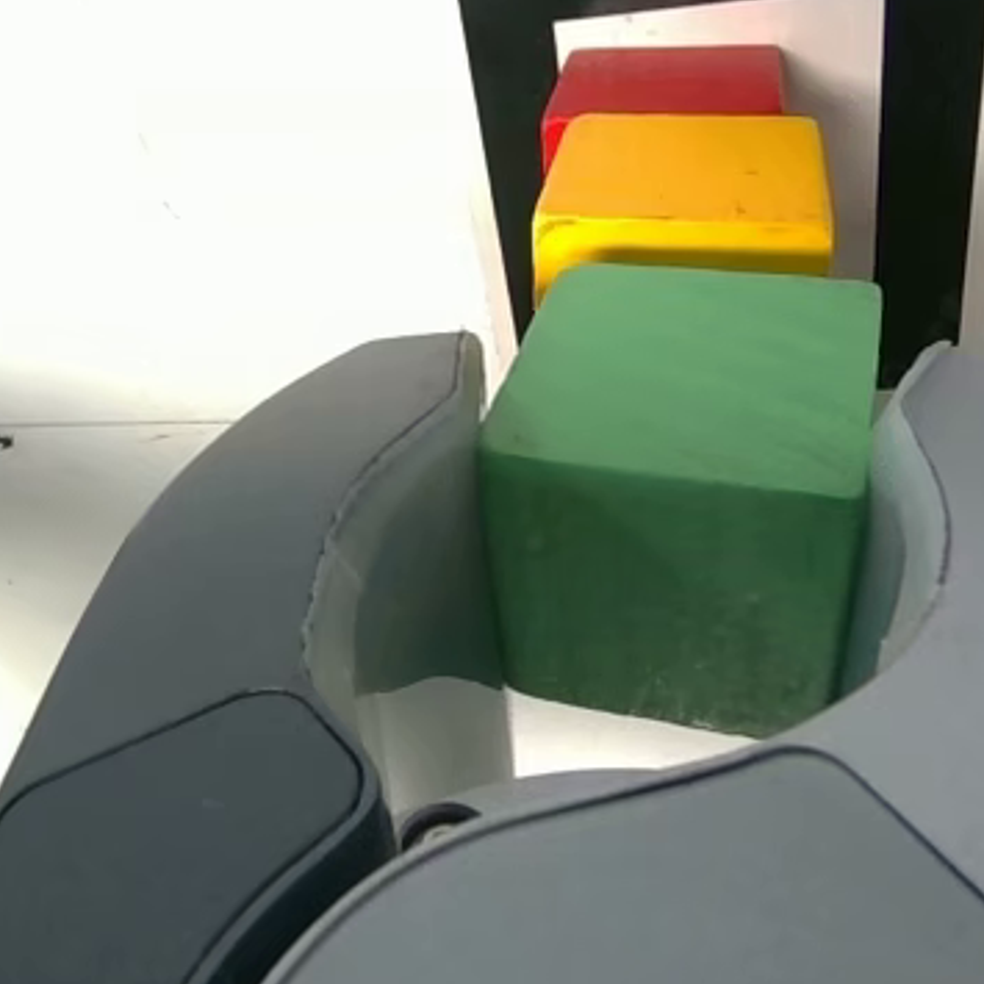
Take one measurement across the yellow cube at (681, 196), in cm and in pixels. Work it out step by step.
Actual span ≈ 4.1 cm
Edge pixels: (535, 212), (827, 181)
Span in the image = √((827 - 535)² + (212 - 181)²) = 294 px
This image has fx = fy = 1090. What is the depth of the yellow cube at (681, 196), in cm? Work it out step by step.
Distance = focal length · actual span / span in the image = 1090 · 4.1 / 294 = 15.2 cm
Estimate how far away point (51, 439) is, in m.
0.305
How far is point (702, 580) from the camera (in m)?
0.109
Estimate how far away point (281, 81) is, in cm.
22.9
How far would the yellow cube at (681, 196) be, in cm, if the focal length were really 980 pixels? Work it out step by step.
Distance = focal length · actual span / span in the image = 980 · 4.1 / 294 = 13.7 cm
